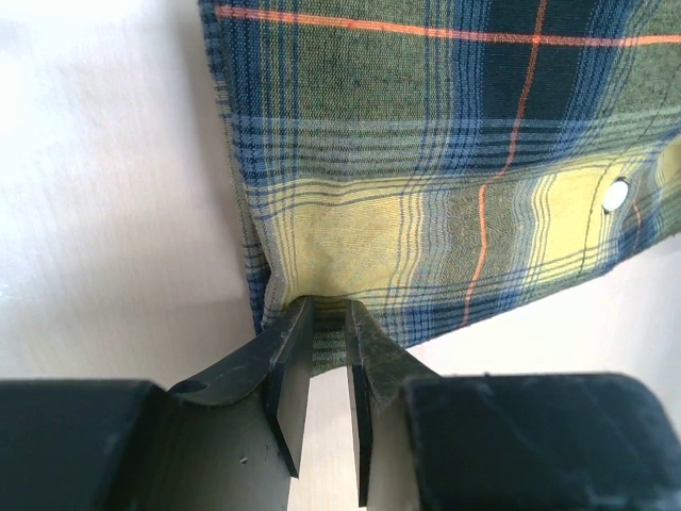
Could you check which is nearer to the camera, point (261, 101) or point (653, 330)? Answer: Between point (261, 101) and point (653, 330), the one more in the foreground is point (261, 101).
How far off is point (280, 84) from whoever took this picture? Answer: Point (280, 84) is at a depth of 106 mm.
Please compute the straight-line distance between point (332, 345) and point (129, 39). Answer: The estimated distance from point (129, 39) to point (332, 345) is 115 mm.
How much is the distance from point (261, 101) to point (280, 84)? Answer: Going straight from point (261, 101) to point (280, 84) covers 7 mm.
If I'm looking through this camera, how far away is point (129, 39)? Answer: In this image, the depth of point (129, 39) is roughly 104 mm.
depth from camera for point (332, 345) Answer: The distance between the lens and point (332, 345) is 153 mm.
